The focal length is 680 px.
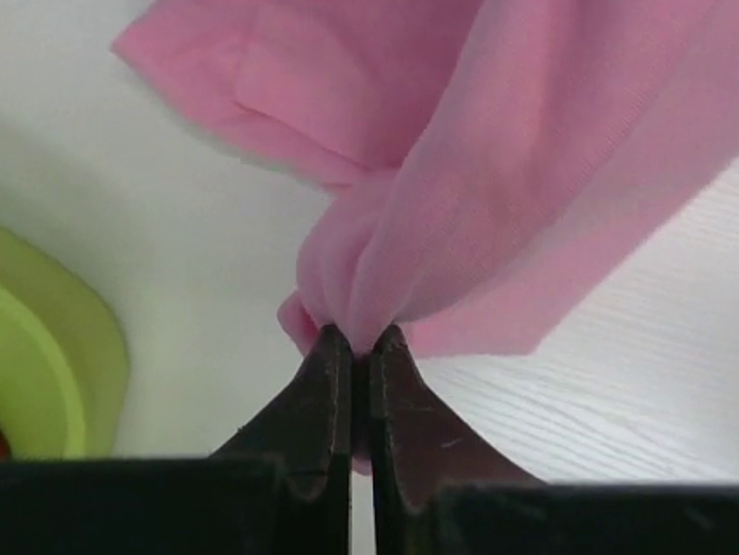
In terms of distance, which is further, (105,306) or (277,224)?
(105,306)

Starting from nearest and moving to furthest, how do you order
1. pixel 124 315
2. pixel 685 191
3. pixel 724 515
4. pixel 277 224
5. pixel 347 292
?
pixel 724 515 < pixel 347 292 < pixel 685 191 < pixel 277 224 < pixel 124 315

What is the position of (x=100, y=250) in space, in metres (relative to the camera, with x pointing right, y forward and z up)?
(-0.140, 0.350, 0.014)

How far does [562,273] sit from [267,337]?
0.146 m

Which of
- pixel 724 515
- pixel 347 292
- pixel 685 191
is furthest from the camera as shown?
pixel 685 191

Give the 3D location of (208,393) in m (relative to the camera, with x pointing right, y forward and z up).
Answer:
(-0.085, 0.357, -0.061)

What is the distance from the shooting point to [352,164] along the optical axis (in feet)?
0.995

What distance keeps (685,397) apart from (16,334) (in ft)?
1.113

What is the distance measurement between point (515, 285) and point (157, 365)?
192 millimetres

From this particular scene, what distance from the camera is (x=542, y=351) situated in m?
0.316

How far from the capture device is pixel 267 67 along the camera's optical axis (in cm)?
30.0

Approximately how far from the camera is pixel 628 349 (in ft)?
1.010

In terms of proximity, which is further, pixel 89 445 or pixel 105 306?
pixel 105 306

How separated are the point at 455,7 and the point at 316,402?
0.227 meters

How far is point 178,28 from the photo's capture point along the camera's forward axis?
304mm

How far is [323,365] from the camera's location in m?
0.116

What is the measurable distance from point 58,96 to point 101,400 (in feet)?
0.496

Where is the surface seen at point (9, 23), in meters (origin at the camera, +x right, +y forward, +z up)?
(-0.179, 0.329, 0.126)

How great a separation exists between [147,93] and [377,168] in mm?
121

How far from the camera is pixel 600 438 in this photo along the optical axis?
321mm

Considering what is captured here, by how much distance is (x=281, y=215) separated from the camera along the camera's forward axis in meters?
0.325

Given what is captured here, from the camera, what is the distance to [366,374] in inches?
4.55

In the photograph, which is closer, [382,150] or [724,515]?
[724,515]
